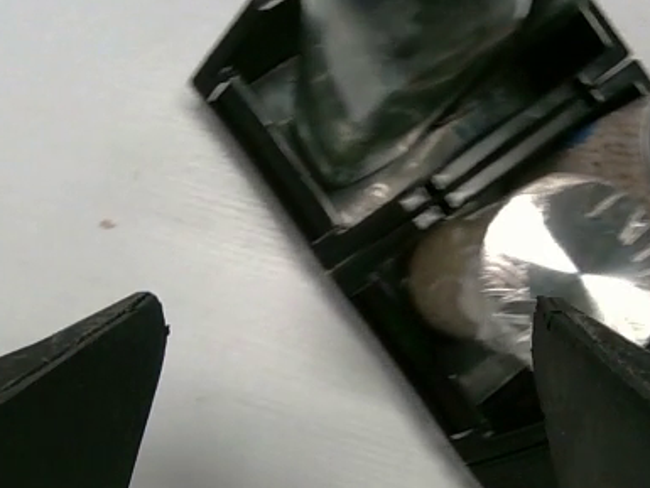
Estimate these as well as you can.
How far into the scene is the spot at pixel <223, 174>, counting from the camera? 36.5 cm
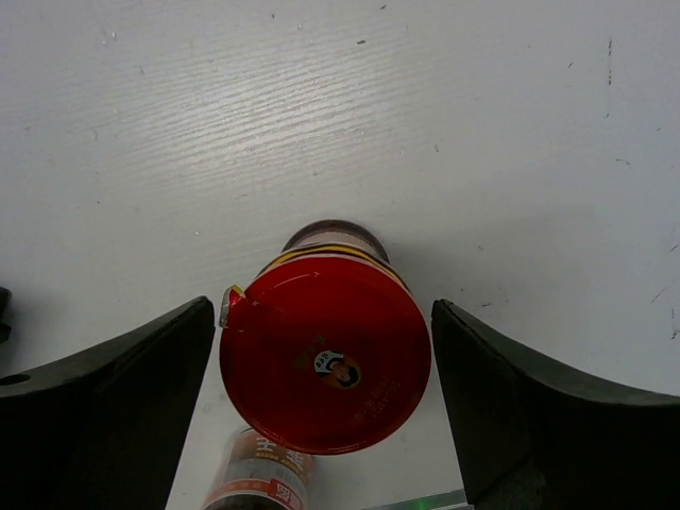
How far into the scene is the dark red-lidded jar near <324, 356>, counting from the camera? 12.4 cm
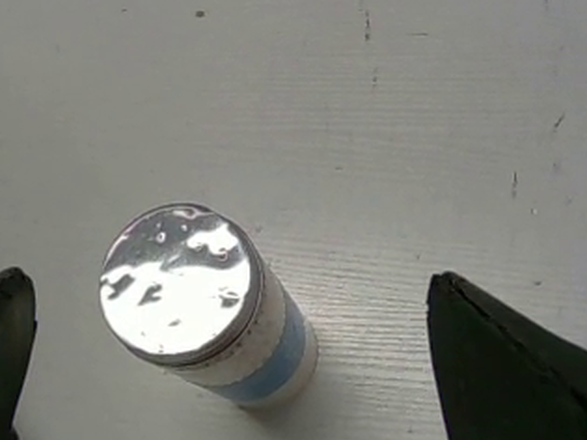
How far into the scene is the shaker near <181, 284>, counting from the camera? 25.4 cm
